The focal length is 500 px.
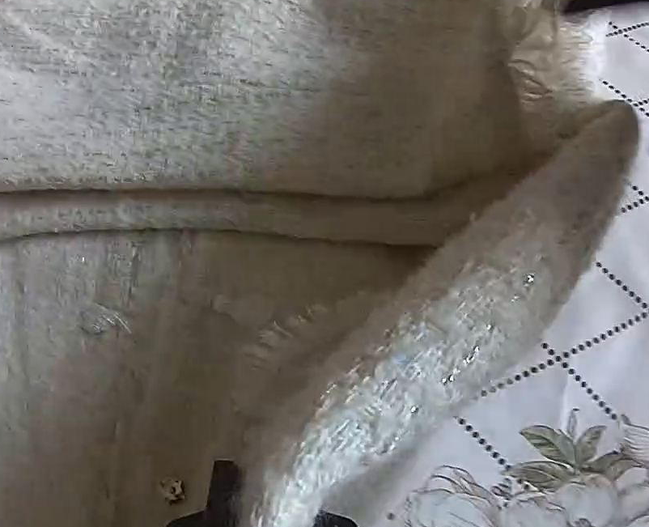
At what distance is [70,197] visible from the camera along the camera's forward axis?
27.4 centimetres

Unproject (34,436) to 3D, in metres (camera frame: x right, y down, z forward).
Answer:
(-0.162, 0.094, 0.234)

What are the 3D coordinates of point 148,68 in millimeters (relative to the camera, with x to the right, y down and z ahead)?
(-98, -118, 267)

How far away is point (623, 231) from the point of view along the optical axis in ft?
0.762

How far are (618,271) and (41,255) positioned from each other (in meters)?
0.328

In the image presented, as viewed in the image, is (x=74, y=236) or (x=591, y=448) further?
(x=74, y=236)

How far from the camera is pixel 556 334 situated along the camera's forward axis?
0.721 feet

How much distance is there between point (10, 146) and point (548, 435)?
35.2 cm

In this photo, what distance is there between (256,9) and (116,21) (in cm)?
10.3

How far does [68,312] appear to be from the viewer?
258mm

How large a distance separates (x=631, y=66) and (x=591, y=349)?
19.0cm

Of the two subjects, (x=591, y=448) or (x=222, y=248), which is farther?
(x=222, y=248)

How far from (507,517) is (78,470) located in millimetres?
218

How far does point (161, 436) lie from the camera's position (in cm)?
22.6

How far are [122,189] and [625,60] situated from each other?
324 mm

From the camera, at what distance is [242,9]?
0.809ft

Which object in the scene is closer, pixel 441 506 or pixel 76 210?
pixel 441 506

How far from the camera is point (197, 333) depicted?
243mm

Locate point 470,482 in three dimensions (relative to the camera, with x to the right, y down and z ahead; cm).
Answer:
(6.7, 9.2, 19.8)

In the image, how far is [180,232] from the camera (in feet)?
0.869

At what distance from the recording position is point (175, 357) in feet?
0.787
